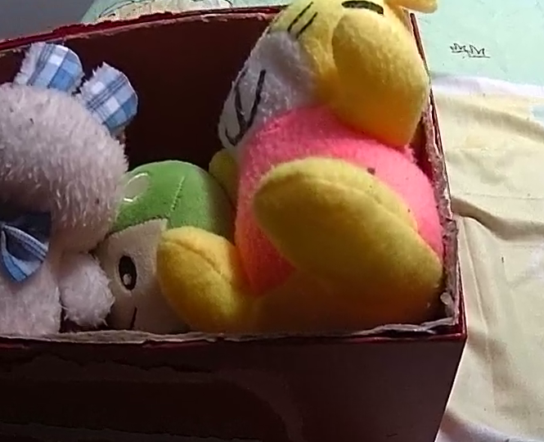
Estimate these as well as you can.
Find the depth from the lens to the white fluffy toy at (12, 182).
The white fluffy toy at (12, 182) sits about 20.7 centimeters away.

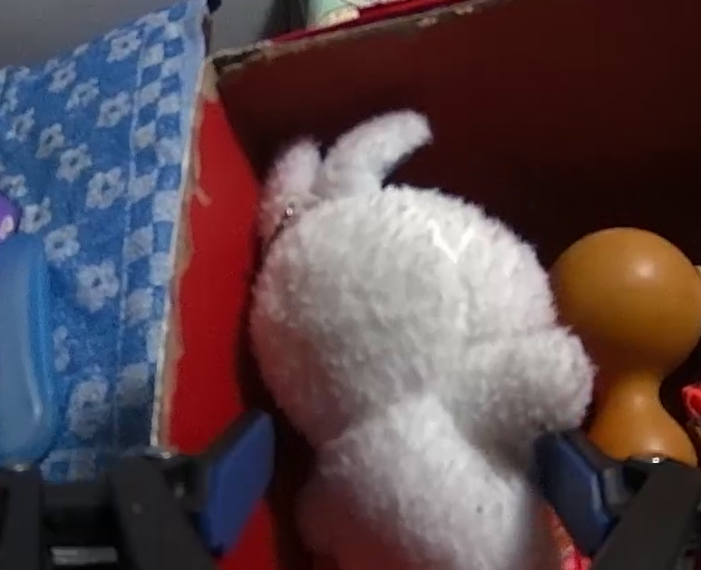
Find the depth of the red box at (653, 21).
The red box at (653, 21) sits about 18.4 centimeters away.

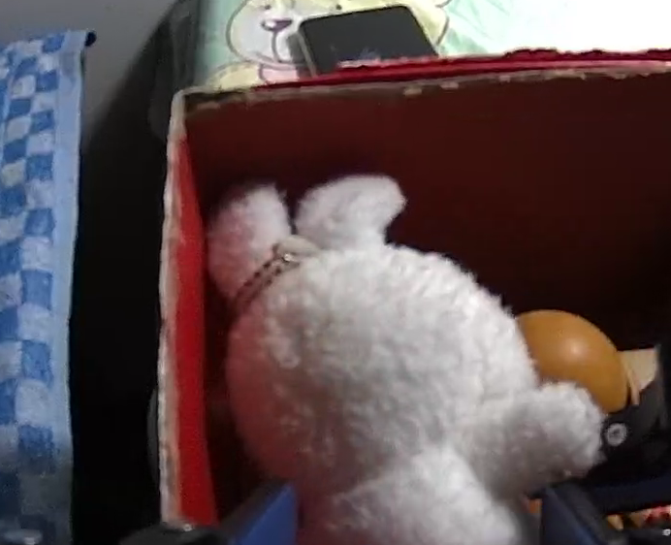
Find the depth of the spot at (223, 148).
The spot at (223, 148) sits about 21.8 centimeters away.

